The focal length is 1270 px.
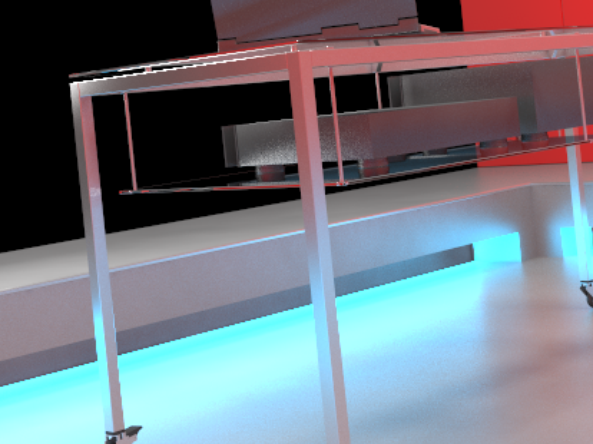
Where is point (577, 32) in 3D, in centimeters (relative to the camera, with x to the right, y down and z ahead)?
(56, -37, 250)

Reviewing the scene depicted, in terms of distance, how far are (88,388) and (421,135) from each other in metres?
1.14

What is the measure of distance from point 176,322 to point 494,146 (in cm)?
134

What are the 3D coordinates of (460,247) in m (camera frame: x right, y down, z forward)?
(0.56, 0.08, 4.38)

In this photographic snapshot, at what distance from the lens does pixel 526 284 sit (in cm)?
381

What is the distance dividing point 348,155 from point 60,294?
1.06 metres

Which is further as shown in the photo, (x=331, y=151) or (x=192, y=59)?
(x=331, y=151)

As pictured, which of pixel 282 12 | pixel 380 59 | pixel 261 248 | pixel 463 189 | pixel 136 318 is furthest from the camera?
pixel 463 189

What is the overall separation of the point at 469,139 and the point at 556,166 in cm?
281

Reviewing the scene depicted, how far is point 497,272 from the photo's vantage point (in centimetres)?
410

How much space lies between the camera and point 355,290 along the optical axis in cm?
399

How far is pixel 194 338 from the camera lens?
346 centimetres

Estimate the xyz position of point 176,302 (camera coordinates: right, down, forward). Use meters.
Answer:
(-0.30, 0.20, 3.21)

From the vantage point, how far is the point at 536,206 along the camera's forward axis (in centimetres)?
433

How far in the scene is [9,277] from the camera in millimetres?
3128

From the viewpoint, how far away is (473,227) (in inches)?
161

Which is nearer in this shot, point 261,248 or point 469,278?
point 261,248

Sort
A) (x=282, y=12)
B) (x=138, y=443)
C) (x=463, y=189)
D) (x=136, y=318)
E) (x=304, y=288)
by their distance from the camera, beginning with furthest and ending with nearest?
(x=463, y=189) → (x=304, y=288) → (x=136, y=318) → (x=138, y=443) → (x=282, y=12)

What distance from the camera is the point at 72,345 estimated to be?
10.6 feet

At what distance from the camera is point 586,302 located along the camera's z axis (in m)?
3.40

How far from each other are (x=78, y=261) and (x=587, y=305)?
4.38ft

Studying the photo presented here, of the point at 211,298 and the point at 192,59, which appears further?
the point at 211,298

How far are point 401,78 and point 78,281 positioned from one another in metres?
0.91
